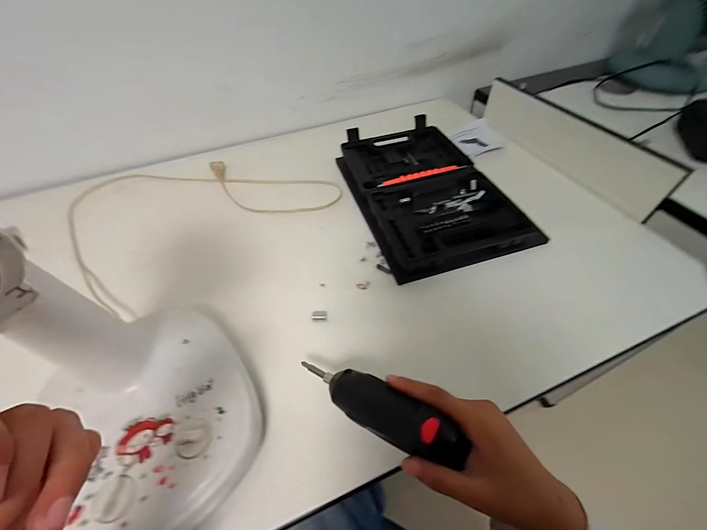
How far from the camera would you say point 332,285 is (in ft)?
1.39

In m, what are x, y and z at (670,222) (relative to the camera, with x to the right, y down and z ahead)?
(0.534, -0.071, 0.510)

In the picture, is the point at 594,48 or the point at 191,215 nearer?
the point at 191,215

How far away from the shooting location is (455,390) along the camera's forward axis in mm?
1137

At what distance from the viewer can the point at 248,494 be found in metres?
0.28

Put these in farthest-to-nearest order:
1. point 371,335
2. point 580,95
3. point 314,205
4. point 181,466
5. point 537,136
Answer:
point 580,95 > point 537,136 > point 314,205 > point 371,335 > point 181,466

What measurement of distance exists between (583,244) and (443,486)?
620mm

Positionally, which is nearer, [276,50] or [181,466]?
[181,466]

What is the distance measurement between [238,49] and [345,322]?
621mm

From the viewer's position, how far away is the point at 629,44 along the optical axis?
2.611ft

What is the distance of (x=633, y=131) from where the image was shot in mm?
696

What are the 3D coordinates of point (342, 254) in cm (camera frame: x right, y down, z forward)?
(-1.7, -1.6, 46.2)

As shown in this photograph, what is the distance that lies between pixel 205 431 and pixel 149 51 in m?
0.67

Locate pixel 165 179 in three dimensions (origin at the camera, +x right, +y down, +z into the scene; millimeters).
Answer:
(-375, -170, 600)

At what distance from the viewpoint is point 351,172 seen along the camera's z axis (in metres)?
0.57

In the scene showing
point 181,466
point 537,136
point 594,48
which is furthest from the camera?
point 594,48

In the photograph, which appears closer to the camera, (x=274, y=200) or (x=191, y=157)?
(x=274, y=200)

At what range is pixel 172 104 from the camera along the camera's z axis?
622 mm

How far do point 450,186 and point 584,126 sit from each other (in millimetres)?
244

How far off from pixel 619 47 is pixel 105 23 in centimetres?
119.4

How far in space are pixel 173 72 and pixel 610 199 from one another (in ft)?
2.76

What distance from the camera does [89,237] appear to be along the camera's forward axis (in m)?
0.51

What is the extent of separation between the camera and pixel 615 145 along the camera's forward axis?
47.4cm
